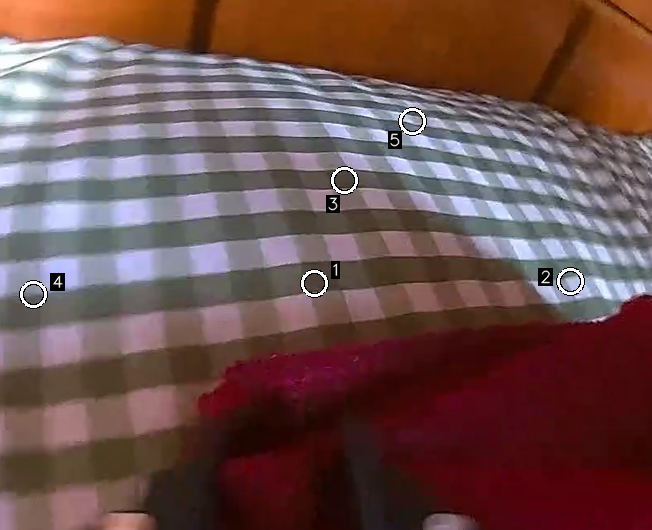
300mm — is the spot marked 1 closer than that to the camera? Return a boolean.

True

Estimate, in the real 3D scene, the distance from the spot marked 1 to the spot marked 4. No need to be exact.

111mm.

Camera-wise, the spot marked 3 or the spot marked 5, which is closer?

The spot marked 3.

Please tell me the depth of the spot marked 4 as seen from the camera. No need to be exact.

161mm.

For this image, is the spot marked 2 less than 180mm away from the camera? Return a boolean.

False

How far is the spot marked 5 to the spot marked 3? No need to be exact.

109mm.

